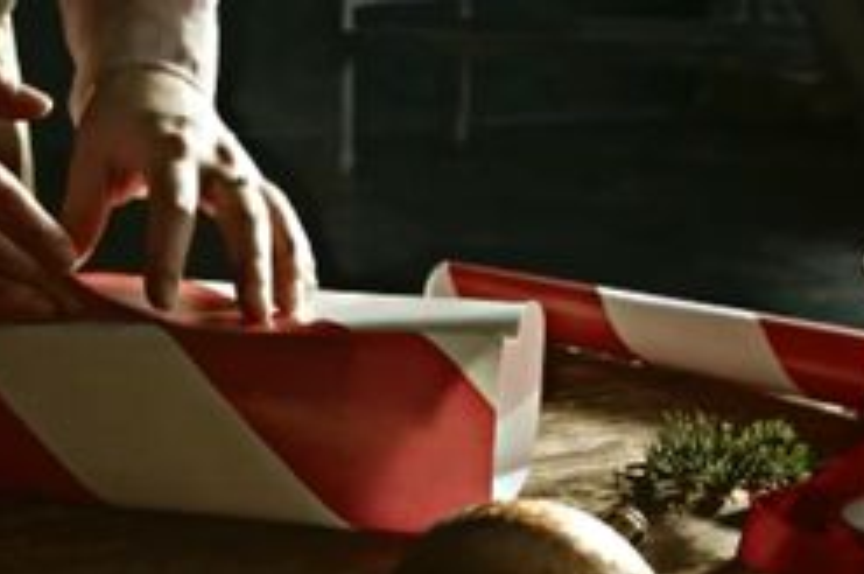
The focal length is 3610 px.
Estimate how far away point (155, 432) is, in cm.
130.4
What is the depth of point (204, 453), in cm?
130.3
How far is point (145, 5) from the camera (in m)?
1.443
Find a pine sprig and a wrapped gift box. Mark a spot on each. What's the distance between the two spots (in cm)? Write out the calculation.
Pine sprig: pixel (711, 463), depth ≈ 134.0 cm
Wrapped gift box: pixel (138, 404), depth ≈ 130.6 cm
Difference across the image ≈ 21.2 cm
Depth difference = 134.0 − 130.6 = 3.4 cm
Straight-line distance = √(difference across the image² + depth difference²) = √(21.2² + 3.4²) = 21.5 cm
